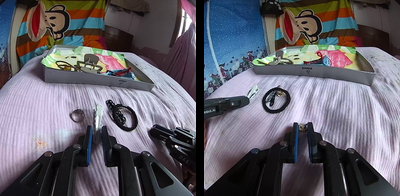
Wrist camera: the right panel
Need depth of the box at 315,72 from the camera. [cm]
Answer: 20
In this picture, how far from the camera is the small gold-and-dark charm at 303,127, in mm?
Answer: 114
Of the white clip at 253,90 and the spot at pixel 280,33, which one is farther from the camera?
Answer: spot at pixel 280,33
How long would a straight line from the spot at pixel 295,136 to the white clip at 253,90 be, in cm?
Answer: 14
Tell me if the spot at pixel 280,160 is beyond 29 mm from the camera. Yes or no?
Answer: yes
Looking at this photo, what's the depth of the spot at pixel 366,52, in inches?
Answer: 12
